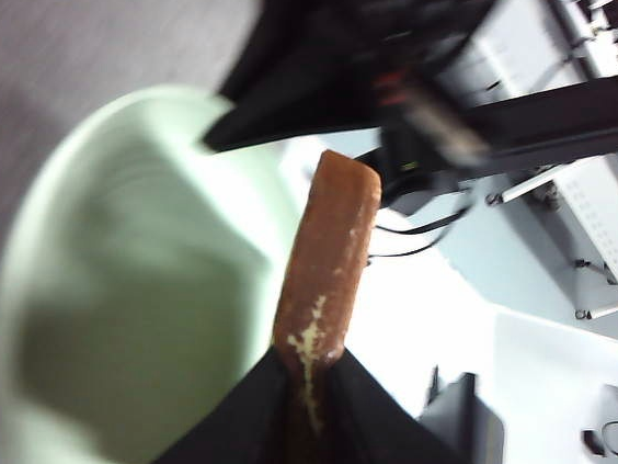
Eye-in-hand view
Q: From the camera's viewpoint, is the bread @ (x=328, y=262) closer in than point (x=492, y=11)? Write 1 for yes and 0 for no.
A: 1
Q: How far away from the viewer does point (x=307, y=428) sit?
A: 99 mm
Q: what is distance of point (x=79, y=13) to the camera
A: 374 mm
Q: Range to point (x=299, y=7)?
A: 204 mm
